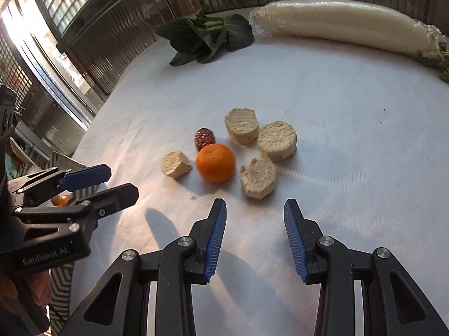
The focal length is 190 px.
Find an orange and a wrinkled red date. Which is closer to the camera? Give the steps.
Orange: at (216, 161), depth ≈ 14.4 cm
Wrinkled red date: at (204, 138), depth ≈ 17.2 cm
Depths: 14.4 < 17.2
Answer: orange
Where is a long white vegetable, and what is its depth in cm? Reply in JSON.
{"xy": [353, 22], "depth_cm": 18.9}
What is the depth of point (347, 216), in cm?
12.2
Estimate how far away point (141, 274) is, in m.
0.060
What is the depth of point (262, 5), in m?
0.378
